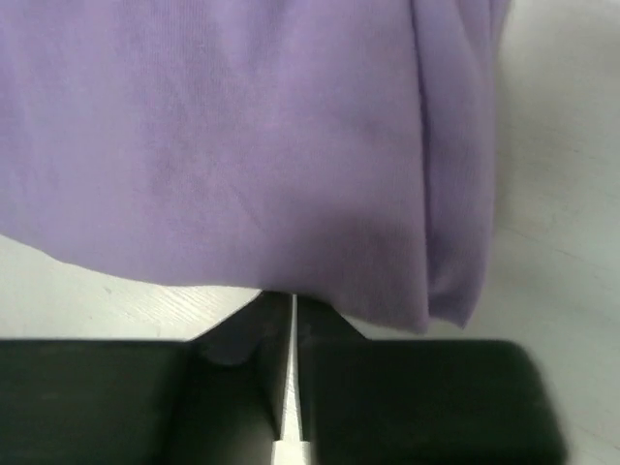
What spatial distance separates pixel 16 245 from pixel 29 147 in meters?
0.113

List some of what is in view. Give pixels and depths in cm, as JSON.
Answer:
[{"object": "lavender shirt", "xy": [243, 144], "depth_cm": 13.0}]

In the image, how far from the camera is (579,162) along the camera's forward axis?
9.2 cm

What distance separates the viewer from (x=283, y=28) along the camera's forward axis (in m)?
0.105

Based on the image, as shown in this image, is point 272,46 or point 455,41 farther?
point 272,46

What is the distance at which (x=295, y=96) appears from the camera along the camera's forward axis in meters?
0.113

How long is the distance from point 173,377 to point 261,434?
1.74 inches

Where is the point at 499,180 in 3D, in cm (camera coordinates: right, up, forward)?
(5.1, 1.6, 10.2)

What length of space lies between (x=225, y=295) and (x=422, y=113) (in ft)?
0.392

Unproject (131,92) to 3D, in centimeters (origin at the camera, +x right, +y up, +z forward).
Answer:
(-6.8, 5.5, 14.2)

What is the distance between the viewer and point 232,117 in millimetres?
128

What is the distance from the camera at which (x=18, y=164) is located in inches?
7.12

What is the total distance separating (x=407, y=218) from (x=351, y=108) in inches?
1.42

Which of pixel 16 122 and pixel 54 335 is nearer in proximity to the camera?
pixel 16 122

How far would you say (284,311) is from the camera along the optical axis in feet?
0.337

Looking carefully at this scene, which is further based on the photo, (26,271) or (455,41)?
(26,271)

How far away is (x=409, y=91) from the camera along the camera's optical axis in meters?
0.099

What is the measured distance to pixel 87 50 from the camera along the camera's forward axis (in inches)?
5.59
